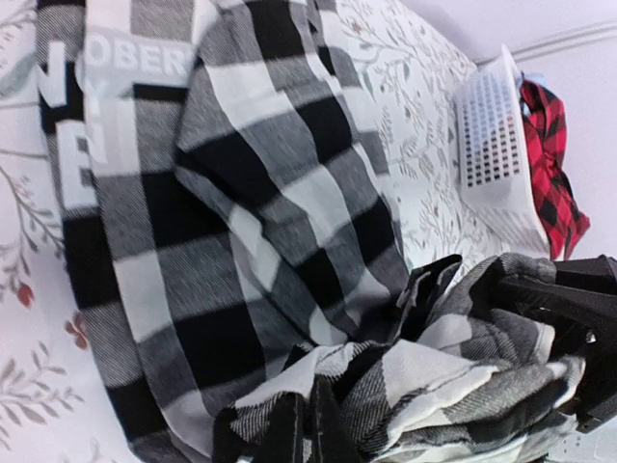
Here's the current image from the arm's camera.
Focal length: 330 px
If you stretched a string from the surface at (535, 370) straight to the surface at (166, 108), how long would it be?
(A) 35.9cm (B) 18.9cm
B

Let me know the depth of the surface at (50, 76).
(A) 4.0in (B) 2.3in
A

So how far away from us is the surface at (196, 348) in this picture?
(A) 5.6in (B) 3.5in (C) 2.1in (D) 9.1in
A

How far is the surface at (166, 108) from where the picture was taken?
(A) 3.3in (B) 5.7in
B

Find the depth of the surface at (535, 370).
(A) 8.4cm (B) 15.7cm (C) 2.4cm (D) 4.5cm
A

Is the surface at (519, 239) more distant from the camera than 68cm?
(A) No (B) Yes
A

